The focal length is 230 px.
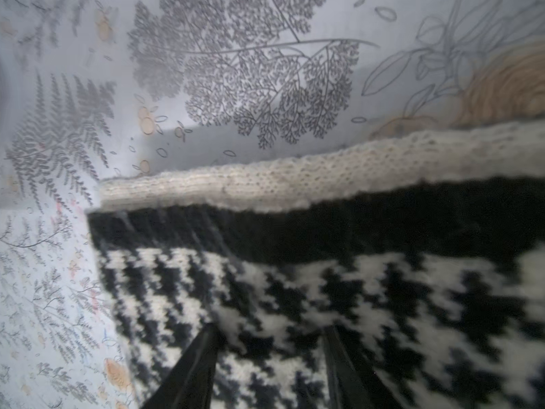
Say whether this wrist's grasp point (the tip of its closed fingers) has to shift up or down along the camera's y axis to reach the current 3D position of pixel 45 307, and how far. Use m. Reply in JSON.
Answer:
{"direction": "down", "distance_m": 0.050}

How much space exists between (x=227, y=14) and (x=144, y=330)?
0.513 feet

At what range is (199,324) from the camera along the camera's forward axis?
106 mm

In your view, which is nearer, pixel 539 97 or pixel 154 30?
pixel 539 97

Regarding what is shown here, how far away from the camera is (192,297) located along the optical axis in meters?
0.104

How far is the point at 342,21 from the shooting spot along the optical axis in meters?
0.094

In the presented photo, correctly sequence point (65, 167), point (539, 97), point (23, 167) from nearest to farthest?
point (539, 97) < point (65, 167) < point (23, 167)

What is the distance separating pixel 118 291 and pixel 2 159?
0.207 m

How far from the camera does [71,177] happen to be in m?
0.178

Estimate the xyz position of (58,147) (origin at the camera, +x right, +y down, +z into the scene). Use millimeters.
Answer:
(-167, -42, 177)

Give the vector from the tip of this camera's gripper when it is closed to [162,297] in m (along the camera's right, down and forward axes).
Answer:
(-0.054, -0.008, 0.017)

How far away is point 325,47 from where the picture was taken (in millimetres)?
98

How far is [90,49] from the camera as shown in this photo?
5.75 inches

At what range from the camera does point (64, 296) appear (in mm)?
218

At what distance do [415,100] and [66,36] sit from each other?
0.702ft

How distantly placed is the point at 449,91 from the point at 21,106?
11.41 inches

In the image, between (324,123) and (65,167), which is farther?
(65,167)

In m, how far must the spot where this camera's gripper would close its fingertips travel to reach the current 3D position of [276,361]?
0.011

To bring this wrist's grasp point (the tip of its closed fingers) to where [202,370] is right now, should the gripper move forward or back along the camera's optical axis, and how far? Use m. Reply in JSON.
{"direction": "back", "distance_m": 0.021}

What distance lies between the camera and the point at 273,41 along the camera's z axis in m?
0.106

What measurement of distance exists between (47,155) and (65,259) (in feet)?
0.280

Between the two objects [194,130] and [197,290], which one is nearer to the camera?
[197,290]

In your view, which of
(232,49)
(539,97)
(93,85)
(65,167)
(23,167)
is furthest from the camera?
(23,167)

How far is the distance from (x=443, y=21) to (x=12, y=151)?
1.043ft

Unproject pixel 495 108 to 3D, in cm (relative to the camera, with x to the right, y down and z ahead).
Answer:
(8.1, -3.2, 8.3)

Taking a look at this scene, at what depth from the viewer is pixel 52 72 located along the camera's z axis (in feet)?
0.536

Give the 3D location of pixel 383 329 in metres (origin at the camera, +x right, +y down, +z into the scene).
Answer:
(0.039, 0.041, 0.080)
